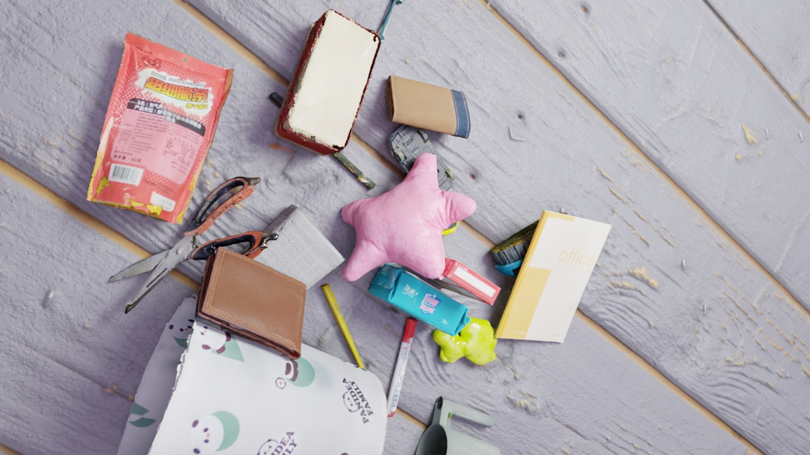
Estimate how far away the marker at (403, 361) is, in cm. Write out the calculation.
Edge pixels: (411, 318), (388, 416)
Physical size parallel to the image plane ≈ 14.7 cm
Size in pixels = √((411 − 388)² + (416 − 318)²) = 101 px
Focal length ≈ 580 px
Depth = focal length × physical size ÷ size in pixels = 580 × 14.7 ÷ 101 = 84.4 cm
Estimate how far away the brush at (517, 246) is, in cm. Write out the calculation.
Edge pixels: (537, 221), (513, 277)
Physical size parallel to the image plane ≈ 9.3 cm
Size in pixels = √((537 − 513)² + (277 − 221)²) = 61 px
Depth = focal length × physical size ÷ size in pixels = 580 × 9.3 ÷ 61 = 88.4 cm
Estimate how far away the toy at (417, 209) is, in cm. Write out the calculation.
Edge pixels: (340, 210), (475, 210)
Physical size parallel to the image plane ≈ 17.4 cm
Size in pixels = 475 − 340 = 135 px
Depth = focal length × physical size ÷ size in pixels = 580 × 17.4 ÷ 135 = 74.8 cm
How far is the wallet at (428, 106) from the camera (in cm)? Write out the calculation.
Edge pixels: (386, 98), (470, 117)
Physical size parallel to the image plane ≈ 11.9 cm
Size in pixels = √((470 − 386)² + (117 − 98)²) = 86 px
Depth = focal length × physical size ÷ size in pixels = 580 × 11.9 ÷ 86 = 80.3 cm
